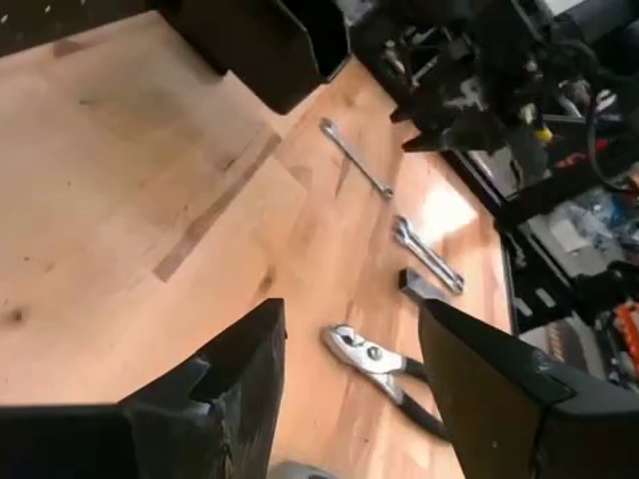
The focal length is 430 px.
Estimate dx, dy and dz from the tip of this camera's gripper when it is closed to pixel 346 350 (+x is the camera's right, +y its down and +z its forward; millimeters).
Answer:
(10, 53, 176)

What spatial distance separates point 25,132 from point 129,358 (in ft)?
0.40

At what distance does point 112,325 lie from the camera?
192mm

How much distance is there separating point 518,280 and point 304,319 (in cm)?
62.2

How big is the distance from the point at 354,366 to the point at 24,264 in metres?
0.20

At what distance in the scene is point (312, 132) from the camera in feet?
1.32

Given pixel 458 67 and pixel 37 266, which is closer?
pixel 37 266

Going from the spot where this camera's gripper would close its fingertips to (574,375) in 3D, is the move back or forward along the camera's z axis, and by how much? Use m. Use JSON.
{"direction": "back", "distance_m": 0.044}

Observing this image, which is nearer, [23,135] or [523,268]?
[23,135]

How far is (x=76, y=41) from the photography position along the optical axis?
0.25 meters

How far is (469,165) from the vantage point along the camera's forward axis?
0.67 m

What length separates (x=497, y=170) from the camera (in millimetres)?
741

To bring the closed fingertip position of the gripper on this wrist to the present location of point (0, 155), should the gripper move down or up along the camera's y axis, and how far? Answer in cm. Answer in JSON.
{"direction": "up", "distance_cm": 5.9}

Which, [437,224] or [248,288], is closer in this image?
[248,288]

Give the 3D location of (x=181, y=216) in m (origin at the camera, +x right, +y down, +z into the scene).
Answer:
(-0.080, -0.013, 0.248)

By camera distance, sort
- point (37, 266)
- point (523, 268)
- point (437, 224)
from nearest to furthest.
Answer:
point (37, 266)
point (437, 224)
point (523, 268)

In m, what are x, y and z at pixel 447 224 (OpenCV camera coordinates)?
(0.156, -0.018, 0.528)

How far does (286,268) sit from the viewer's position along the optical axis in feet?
0.95

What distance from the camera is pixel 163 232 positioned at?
0.769 feet

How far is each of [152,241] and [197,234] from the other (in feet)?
0.10

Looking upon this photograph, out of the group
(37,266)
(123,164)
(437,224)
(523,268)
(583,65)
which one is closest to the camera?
(37,266)

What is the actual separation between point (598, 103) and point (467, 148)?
0.330ft

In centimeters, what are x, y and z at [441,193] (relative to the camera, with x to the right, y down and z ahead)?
(15.7, -5.9, 56.1)

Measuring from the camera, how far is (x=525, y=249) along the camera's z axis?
0.74 m

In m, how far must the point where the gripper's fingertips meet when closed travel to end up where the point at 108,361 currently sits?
0.13

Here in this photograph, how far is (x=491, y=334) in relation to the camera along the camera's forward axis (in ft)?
0.27

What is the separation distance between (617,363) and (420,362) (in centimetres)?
351.4
